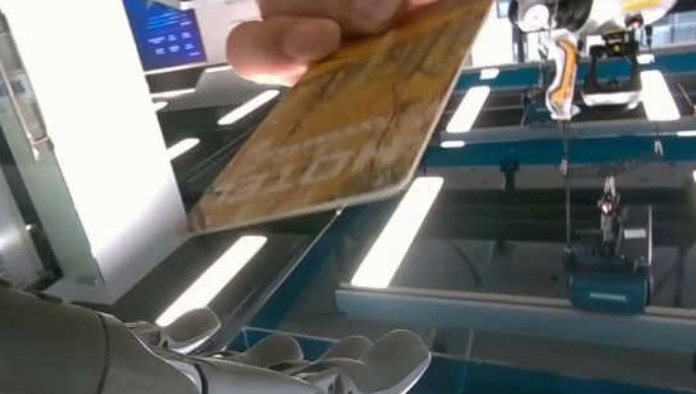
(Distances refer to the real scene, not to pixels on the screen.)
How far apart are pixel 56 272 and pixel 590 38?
3.316m

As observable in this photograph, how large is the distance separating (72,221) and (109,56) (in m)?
1.073

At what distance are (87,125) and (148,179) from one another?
2.094 ft

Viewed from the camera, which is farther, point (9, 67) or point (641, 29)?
point (9, 67)

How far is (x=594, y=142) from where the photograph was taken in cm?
369.1

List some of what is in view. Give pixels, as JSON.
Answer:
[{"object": "card", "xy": [347, 115]}]

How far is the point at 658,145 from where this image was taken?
11.713 ft

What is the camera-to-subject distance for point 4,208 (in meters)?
3.210

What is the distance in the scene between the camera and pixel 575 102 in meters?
1.931

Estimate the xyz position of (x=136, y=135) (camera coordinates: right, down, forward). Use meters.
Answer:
(-1.434, -0.417, 3.547)

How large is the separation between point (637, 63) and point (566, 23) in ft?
0.827

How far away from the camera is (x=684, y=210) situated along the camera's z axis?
10.460 feet

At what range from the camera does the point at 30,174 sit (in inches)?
120.89

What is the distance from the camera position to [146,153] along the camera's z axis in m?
3.639

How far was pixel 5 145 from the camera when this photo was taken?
119.85 inches

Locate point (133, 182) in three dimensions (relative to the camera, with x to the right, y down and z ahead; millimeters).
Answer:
(-1450, -99, 3514)

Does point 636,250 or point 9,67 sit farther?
point 9,67
